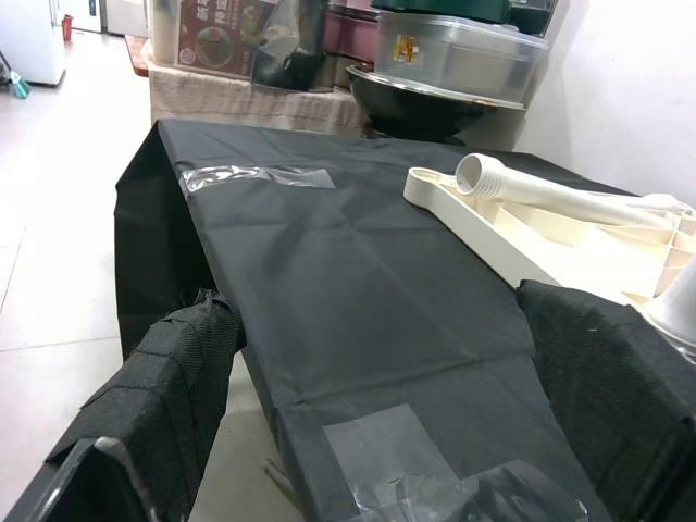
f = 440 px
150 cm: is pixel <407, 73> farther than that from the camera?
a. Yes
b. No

b

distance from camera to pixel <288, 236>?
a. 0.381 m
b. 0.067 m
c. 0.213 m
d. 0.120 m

a

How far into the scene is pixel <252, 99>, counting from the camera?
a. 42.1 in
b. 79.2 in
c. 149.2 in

a

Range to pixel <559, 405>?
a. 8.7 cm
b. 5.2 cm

a

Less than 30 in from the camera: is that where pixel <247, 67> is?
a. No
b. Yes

a

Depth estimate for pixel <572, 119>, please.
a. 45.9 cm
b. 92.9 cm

b

